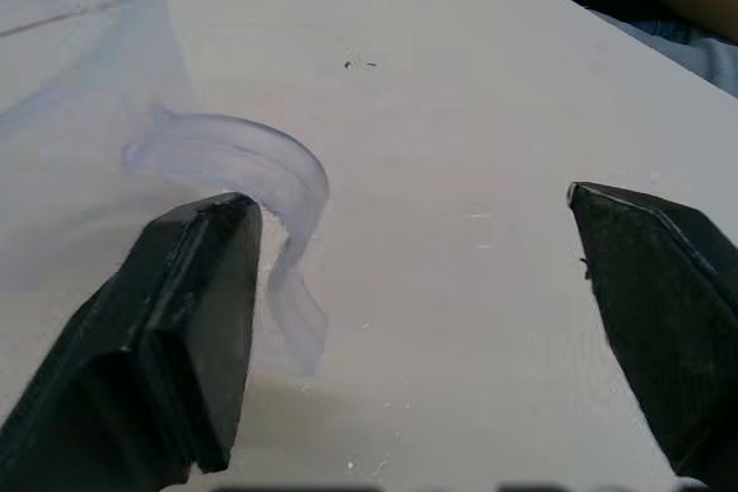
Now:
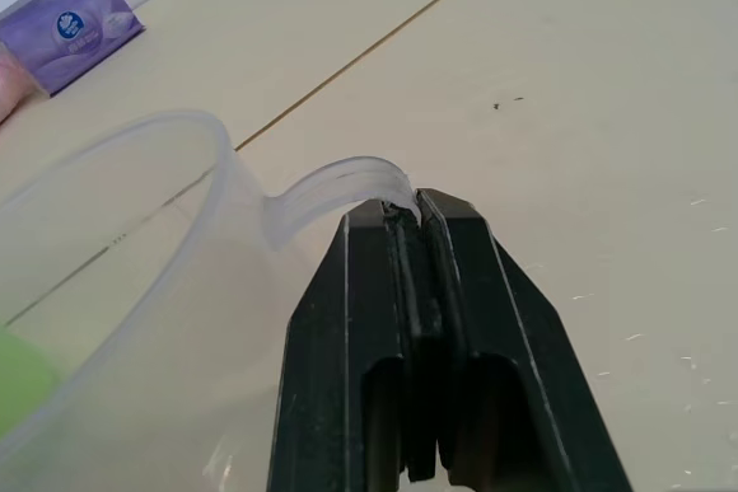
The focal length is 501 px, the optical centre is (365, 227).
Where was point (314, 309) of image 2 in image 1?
on the gripper
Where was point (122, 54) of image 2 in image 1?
out of view
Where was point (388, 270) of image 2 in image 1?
on the gripper
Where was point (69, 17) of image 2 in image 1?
out of view
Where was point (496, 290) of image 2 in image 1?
on the gripper
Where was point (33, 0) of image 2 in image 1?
out of view
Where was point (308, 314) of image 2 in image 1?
on the gripper
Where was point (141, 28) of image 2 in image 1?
out of view
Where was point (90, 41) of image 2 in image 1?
out of view
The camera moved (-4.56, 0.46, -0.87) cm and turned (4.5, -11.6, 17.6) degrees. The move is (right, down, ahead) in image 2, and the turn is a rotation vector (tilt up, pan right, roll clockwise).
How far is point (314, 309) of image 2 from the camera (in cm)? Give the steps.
Match in image 1: it moves with the camera, so can't triangulate
Depth ≈ 6.5 cm
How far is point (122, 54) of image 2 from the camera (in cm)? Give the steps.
Match in image 1: out of view, so can't triangulate
Depth ≈ 54.0 cm
